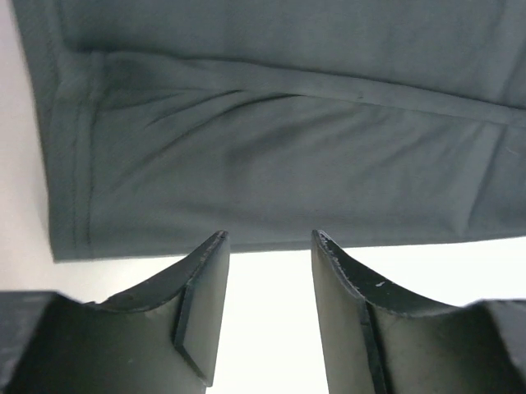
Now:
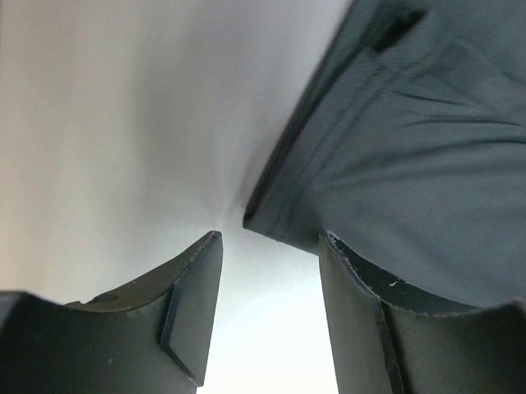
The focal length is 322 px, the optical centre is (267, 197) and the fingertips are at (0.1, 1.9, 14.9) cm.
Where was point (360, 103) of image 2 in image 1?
[85, 130]
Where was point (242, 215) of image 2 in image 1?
[50, 251]
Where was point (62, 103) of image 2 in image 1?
out of view
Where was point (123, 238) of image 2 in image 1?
out of view
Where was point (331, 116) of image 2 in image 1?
[68, 149]
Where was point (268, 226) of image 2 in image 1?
[71, 252]
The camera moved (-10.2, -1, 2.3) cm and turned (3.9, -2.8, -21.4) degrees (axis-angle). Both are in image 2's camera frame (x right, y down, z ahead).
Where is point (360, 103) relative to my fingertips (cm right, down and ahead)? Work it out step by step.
Same point in image 1: (85, 130)
Lens distortion: small
Without the rotation = (85, 130) rotated by (-3.9, 2.8, 21.4) degrees = (139, 97)
Parallax in x = 139 - 360 = -221 px
Pixels from centre = 139 - 267 = -128 px
Depth = (focal length * move right - pixels from centre * move ahead) / parallax = (322 * (-10.2) - (-128) * 2.3) / (-221) = (-3284.4 - (-294.4)) / (-221) = -2990 / (-221) = 13.5 cm
Right of the camera = (x - centre x) * depth / focal length = (360 - 267) * 13.5 / 322 = 3.9 cm
Down from the camera = (y - centre y) * depth / focal length = (103 - 197) * 13.5 / 322 = -3.9 cm
Offset = (right, down, depth) - fingertips = (3.9, -3.9, 13.5) - (0.1, 1.9, 14.9) = (3.8, -5.8, -1.4) cm
Between the fingers? no
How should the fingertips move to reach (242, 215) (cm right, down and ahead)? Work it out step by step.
Same point in image 1: (50, 251)
Lens distortion: small
Without the rotation = (50, 251) rotated by (-3.9, 2.8, 21.4) degrees = (62, 193)
Parallax in x = 62 - 242 = -180 px
Pixels from centre = 62 - 267 = -205 px
Depth = (focal length * move right - pixels from centre * move ahead) / parallax = (322 * (-10.2) - (-205) * 2.3) / (-180) = (-3284.4 - (-471.5)) / (-180) = -2812.9 / (-180) = 15.6 cm
Right of the camera = (x - centre x) * depth / focal length = (242 - 267) * 15.6 / 322 = -1.2 cm
Down from the camera = (y - centre y) * depth / focal length = (215 - 197) * 15.6 / 322 = 0.9 cm
Offset = (right, down, depth) - fingertips = (-1.2, 0.9, 15.6) - (0.1, 1.9, 14.9) = (-1.3, -1.0, 0.7) cm
Between the fingers? maybe
